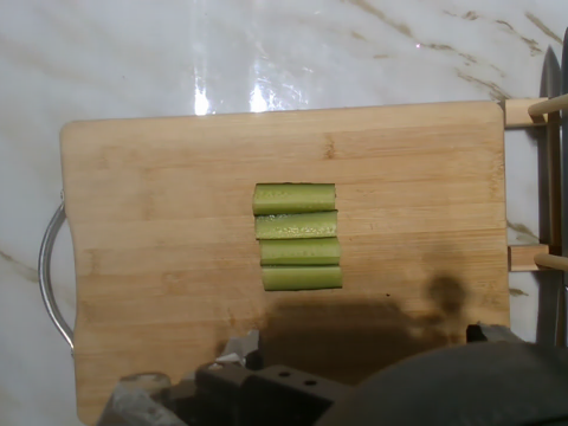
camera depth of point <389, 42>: 43 centimeters
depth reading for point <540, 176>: 43 centimeters
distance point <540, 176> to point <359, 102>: 15 centimeters
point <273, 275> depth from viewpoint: 40 centimeters
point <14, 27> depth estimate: 42 centimeters
